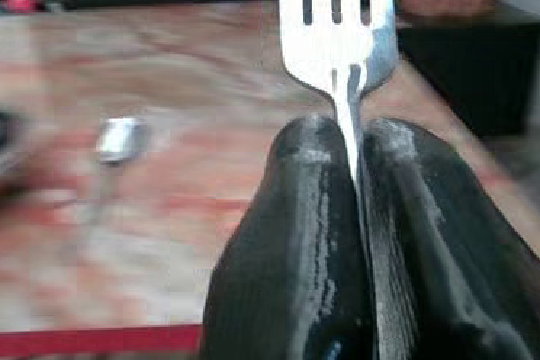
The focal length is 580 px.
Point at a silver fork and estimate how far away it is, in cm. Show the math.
Location: (344, 58)
Edge pixels: (281, 33), (394, 25)
Apparent span = √((394 − 281)² + (33 − 25)²) = 113 px
Physical span ≈ 2.3 cm
Depth = focal length × physical span / apparent span = 580 × 2.3 / 113 = 11.8 cm
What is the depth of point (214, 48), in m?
0.800
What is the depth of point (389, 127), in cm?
8.9
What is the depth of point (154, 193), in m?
0.413
